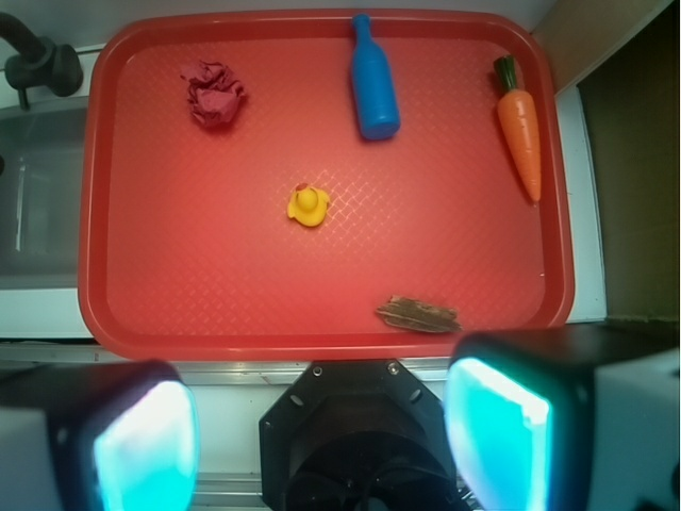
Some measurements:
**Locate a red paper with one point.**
<214, 93>

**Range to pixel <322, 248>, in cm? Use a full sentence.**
In camera coordinates, pixel <322, 248> has a depth of 28.3 cm.

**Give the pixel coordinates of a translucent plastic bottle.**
I don't see the translucent plastic bottle anywhere in the frame.

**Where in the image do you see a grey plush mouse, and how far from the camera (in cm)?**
I don't see a grey plush mouse.

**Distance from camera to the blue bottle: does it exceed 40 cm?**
no

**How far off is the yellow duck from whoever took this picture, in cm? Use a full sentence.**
The distance between the lens and the yellow duck is 27.9 cm.

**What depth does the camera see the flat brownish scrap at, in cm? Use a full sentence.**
From the look of it, the flat brownish scrap is 26.9 cm from the camera.

